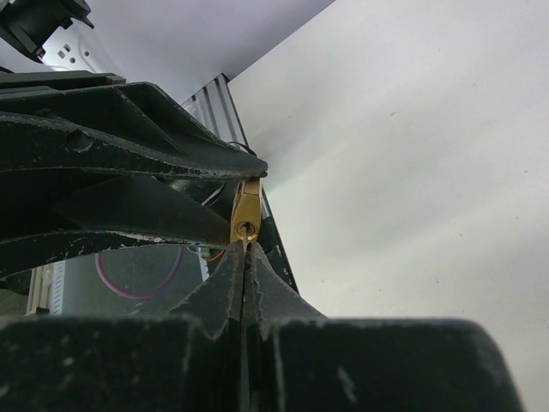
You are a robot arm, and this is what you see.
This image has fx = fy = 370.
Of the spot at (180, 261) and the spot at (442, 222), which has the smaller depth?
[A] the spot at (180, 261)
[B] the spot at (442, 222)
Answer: [B]
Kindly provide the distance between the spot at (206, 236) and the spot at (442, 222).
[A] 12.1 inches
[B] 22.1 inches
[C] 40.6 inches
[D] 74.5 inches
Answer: [A]
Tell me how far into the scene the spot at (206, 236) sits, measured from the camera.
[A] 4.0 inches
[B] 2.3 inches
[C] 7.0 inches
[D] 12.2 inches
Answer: [C]
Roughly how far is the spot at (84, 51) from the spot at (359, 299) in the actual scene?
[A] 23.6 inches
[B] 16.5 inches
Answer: [B]
